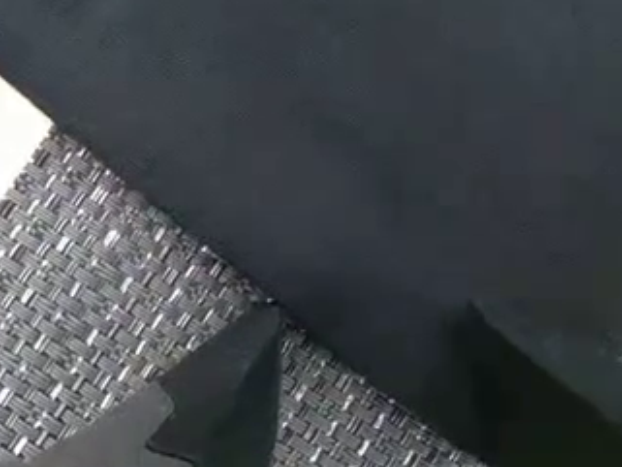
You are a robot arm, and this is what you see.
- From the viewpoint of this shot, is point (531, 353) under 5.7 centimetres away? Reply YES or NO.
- NO.
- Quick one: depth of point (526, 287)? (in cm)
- 11.5 centimetres.
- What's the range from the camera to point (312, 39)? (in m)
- 0.113 metres.
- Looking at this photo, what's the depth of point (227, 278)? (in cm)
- 11.4 centimetres.
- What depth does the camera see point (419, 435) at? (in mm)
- 116 millimetres.
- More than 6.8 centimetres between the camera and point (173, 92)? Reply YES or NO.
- YES.
